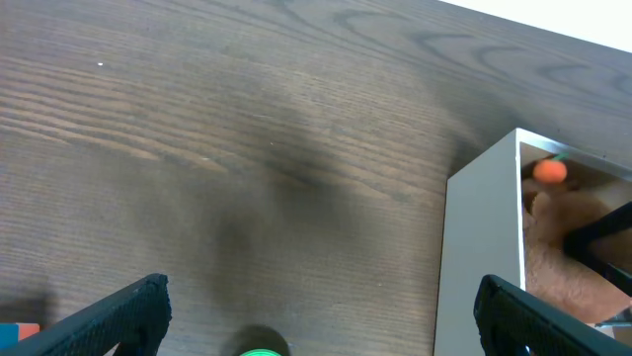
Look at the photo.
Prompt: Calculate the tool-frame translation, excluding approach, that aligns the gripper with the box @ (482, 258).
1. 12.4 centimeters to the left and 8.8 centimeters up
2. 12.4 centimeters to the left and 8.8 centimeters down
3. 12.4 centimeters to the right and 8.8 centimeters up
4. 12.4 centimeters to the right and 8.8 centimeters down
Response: 4

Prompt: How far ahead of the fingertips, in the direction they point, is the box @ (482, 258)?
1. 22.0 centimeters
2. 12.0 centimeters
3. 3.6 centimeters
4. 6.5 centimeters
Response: 2

